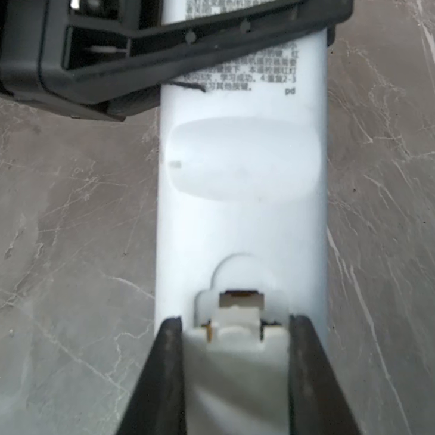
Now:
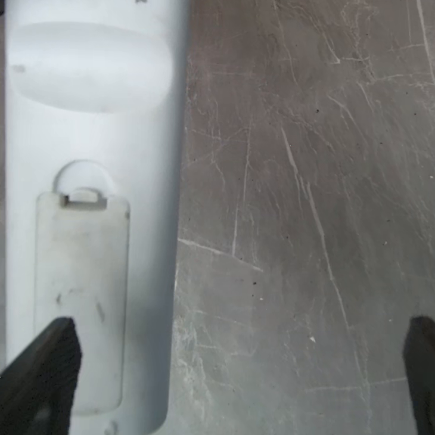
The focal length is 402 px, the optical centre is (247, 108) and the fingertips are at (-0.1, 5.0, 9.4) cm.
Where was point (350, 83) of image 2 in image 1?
[385, 161]
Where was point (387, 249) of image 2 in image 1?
out of view
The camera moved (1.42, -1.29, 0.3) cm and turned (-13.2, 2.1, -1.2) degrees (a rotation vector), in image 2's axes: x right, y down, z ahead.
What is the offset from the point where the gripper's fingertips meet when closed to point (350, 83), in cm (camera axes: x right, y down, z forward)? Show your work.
Match in image 1: (385, 161)
Lens distortion: small
Corrected for the turn = (385, 161) rotated by (13.2, -2.1, 1.2) degrees = (368, 71)
Parallax in x = 368 - 350 = 18 px
Pixels from centre = 368 - 247 = 121 px
Depth = (focal length · move right - pixels from centre · move ahead) / parallax = (402 · 1.42 - 121 · 0.3) / 18 = (570.84 - 36.3) / 18 = 534.54 / 18 = 29.7 cm
Right of the camera = (x - centre x) · depth / focal length = (350 - 247) · 29.7 / 402 = 7.6 cm
Down from the camera = (y - centre y) · depth / focal length = (83 - 108) · 29.7 / 402 = -1.8 cm
From the fingertips = (right, down, depth) - fingertips = (7.6, -1.8, 29.7) - (-0.1, 5.0, 9.4) = (7.7, -6.8, 20.3) cm
If I closed now, would that point be between the fingertips? no
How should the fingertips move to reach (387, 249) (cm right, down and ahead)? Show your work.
Match in image 1: out of view, so can't triangulate
Depth ≈ 25.2 cm
Right of the camera ≈ 8.8 cm
Down from the camera ≈ 8.3 cm
From the fingertips = (right, down, depth) - fingertips = (8.8, 8.3, 25.2) - (-0.1, 5.0, 9.4) = (8.9, 3.3, 15.8) cm
If I closed now, would that point be between the fingertips? no
